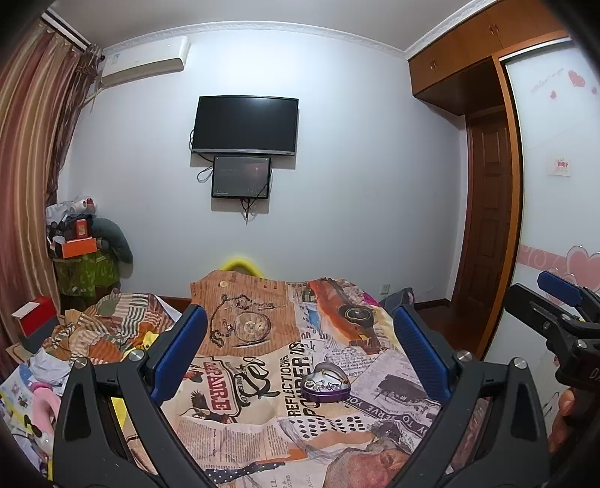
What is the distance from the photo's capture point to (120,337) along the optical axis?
0.690 metres

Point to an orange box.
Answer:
(79, 246)

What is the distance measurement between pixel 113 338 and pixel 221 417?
0.727 meters

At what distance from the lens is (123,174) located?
133.6 centimetres

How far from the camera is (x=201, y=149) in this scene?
4.506 ft

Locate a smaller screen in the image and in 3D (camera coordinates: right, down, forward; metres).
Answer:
(241,177), at (-0.394, -0.427, 1.459)

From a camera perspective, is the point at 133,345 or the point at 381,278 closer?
the point at 133,345

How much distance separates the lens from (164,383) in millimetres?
64

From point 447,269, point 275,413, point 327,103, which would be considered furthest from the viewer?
point 447,269

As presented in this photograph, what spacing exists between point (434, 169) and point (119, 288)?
2954 millimetres

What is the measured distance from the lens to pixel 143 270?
149.3 cm

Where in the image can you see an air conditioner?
(144, 62)

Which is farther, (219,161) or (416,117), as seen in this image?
(416,117)

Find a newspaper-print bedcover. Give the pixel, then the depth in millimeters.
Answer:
[263, 379], 444 millimeters

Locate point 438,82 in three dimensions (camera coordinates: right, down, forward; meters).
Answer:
(1.090, -1.260, 1.245)

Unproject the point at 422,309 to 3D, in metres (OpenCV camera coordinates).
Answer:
(1.237, 0.680, 2.039)

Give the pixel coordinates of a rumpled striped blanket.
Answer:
[109,327]

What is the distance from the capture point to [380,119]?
1620mm

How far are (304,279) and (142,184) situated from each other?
4.768 feet

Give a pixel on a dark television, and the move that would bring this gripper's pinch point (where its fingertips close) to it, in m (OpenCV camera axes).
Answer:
(246, 126), offset (-0.370, -0.821, 1.269)

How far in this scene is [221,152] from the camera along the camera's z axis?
4.644ft

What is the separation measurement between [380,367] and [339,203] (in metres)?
1.354

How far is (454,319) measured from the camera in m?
1.782
